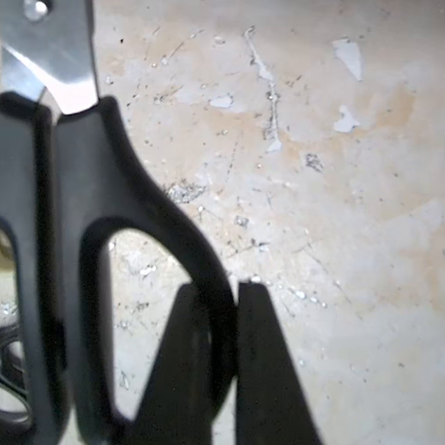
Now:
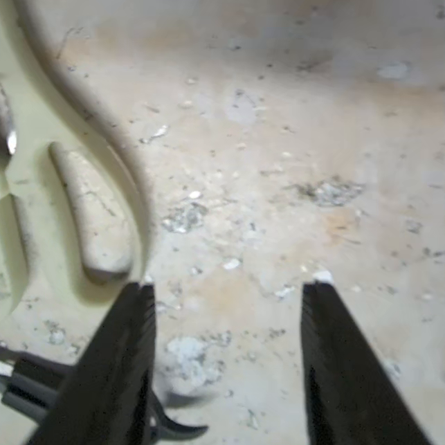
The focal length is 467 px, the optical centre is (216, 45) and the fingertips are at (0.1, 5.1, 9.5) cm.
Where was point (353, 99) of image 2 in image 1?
[193, 121]
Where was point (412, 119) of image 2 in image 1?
[236, 137]
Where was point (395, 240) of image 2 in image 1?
[229, 231]
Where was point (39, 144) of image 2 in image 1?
out of view
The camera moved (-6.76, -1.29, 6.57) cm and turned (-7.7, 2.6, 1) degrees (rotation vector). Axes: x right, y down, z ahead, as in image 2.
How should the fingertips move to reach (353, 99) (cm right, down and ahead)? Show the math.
In image 1: (193, 121)
Lens distortion: small
Without the rotation = (193, 121) rotated by (7.7, -2.6, -1) degrees = (173, 58)
Disparity in x = 173 − 353 = -180 px
Pixels from centre = 173 − 216 = -43 px
Depth = (focal length × move right − pixels from centre × move ahead) ÷ disparity = (467 × (-6.76) − (-43) × 6.57) ÷ (-180) = (-3156.92 − (-282.51)) ÷ (-180) = -2874.41 ÷ (-180) = 16.0 cm
Right of the camera ≈ 4.7 cm
Down from the camera ≈ 1.7 cm
Offset = (right, down, depth) − fingertips = (4.7, 1.7, 16.0) − (0.1, 5.1, 9.5) = (4.6, -3.4, 6.5) cm
Between the fingers? no
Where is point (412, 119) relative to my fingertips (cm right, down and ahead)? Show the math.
In image 1: (236, 137)
Lens distortion: small
Without the rotation = (236, 137) rotated by (7.7, -2.6, -1) degrees = (216, 73)
Disparity in x = 216 − 412 = -196 px
Pixels from centre = 216 − 216 = 0 px
Depth = (focal length × move right − pixels from centre × move ahead) ÷ disparity = (467 × (-6.76) − 0 × 6.57) ÷ (-196) = (-3156.92 − 0) ÷ (-196) = -3156.92 ÷ (-196) = 16.1 cm
Right of the camera ≈ 6.7 cm
Down from the camera ≈ 2.4 cm
Offset = (right, down, depth) − fingertips = (6.7, 2.4, 16.1) − (0.1, 5.1, 9.5) = (6.6, -2.7, 6.6) cm
Between the fingers? no
